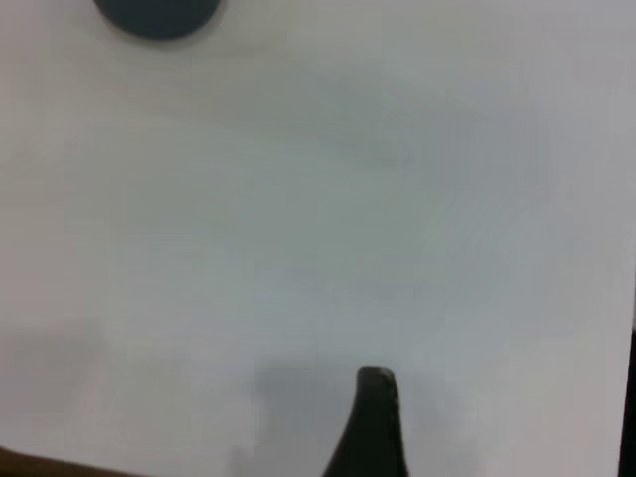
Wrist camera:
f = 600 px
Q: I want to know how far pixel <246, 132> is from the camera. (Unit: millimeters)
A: approximately 427 mm
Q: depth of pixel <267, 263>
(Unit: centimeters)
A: approximately 41.0 cm
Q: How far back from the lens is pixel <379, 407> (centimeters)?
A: approximately 10.5 cm
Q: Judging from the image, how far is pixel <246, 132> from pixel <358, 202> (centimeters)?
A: approximately 9.3 cm
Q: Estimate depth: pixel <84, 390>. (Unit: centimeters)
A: approximately 37.7 cm
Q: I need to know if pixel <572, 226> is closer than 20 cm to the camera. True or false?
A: false
